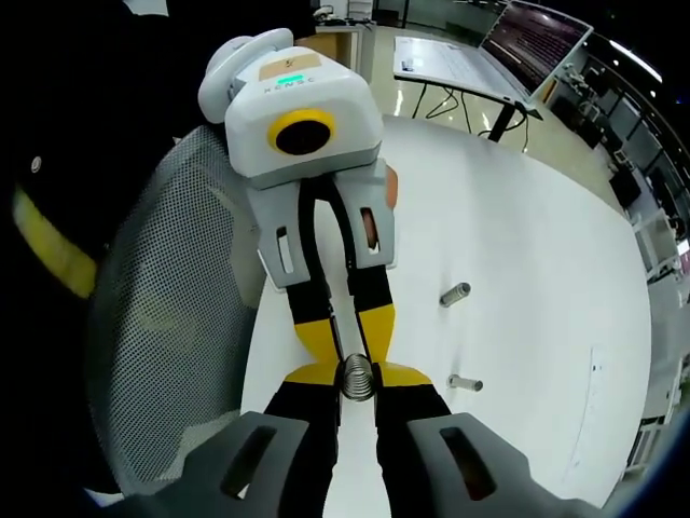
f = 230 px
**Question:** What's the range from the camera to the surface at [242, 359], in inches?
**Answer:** 10.4

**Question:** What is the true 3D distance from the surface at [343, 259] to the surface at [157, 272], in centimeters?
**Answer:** 21.6

